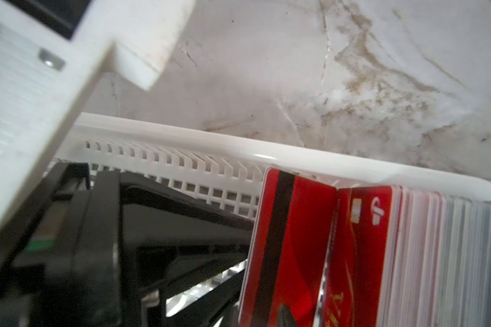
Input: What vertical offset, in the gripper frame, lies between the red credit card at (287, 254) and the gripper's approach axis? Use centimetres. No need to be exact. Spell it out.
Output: up two centimetres
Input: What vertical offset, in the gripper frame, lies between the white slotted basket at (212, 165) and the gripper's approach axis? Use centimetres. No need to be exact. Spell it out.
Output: up three centimetres
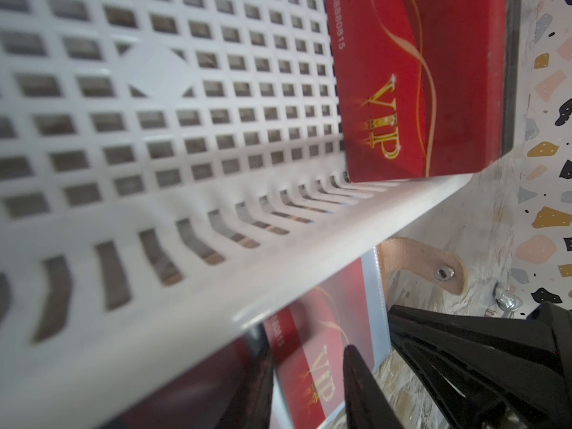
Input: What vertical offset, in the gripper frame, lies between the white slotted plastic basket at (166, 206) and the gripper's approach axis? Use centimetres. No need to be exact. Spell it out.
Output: up six centimetres
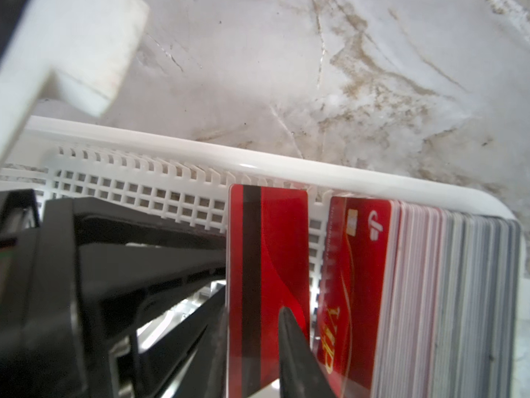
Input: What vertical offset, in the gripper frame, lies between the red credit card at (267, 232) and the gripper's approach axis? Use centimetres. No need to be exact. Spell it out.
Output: up three centimetres
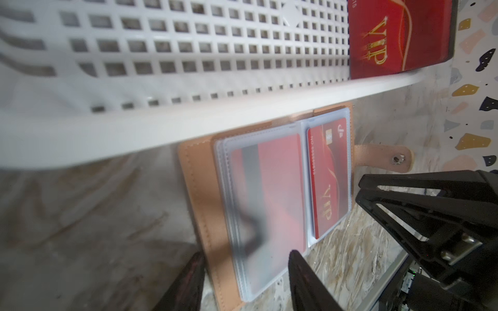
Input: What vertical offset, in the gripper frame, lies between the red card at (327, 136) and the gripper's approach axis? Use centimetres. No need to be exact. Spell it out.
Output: up four centimetres
